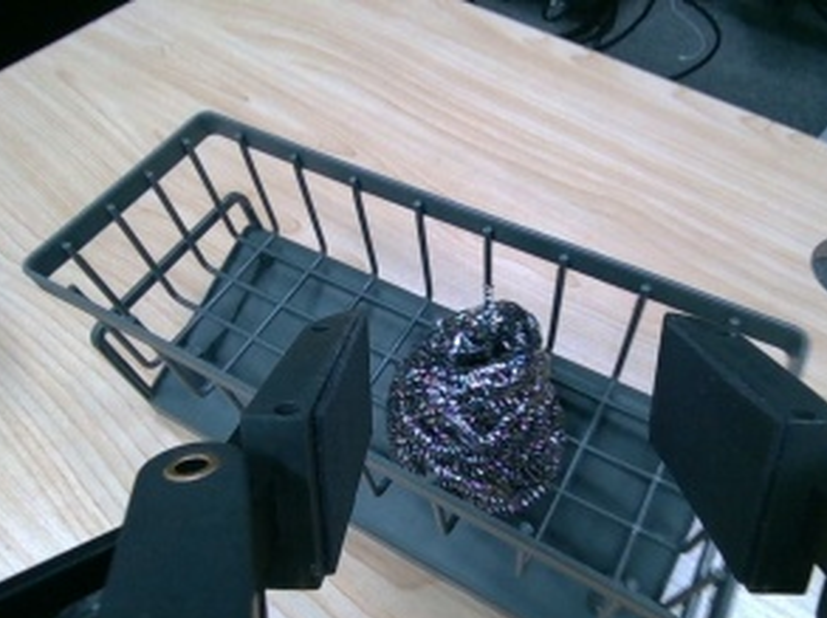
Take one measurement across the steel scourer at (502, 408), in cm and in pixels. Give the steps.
True span ≈ 5.3 cm
Edge pixels: (408, 357), (562, 441)
Span in the image = √((562 - 408)² + (441 - 357)²) = 175 px
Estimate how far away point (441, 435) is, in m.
0.174
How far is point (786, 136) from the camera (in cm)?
36.6
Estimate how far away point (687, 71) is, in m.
1.452
